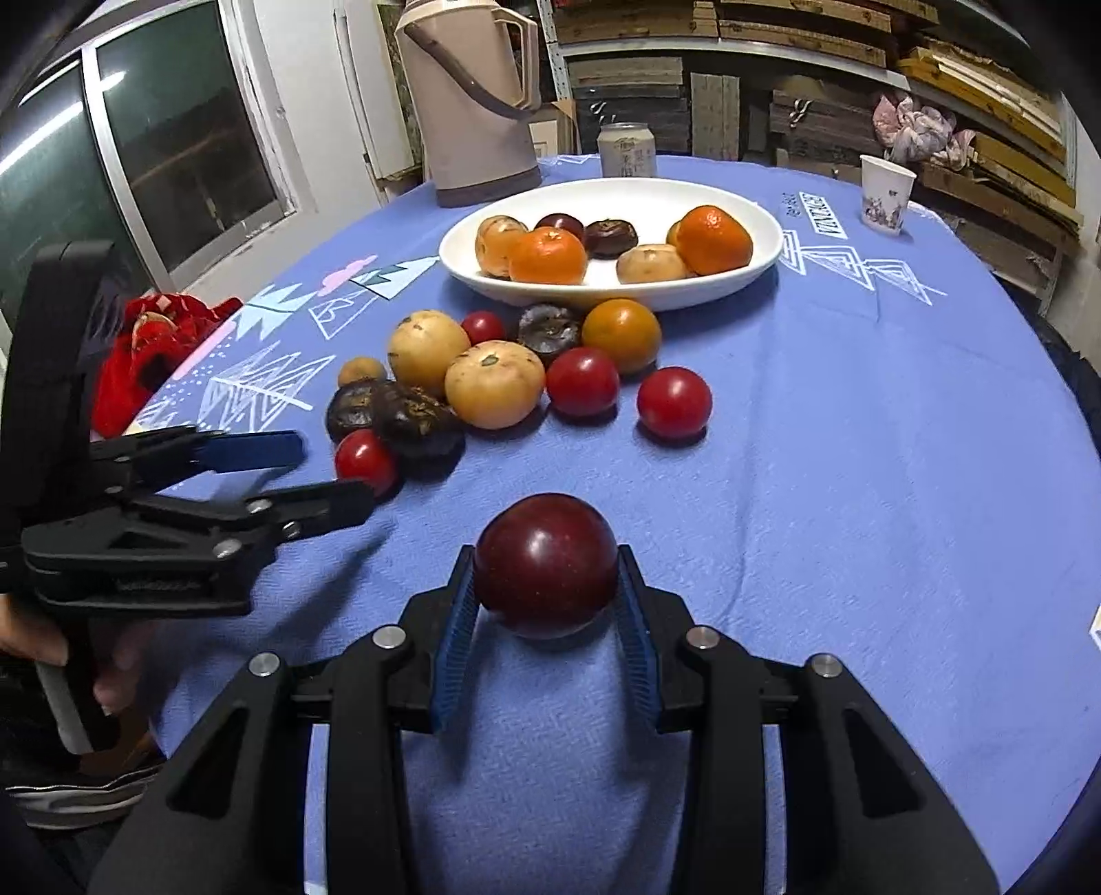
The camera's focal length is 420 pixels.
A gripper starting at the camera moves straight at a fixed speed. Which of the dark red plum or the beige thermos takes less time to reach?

The dark red plum

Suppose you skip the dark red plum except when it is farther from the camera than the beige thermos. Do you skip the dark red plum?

Yes

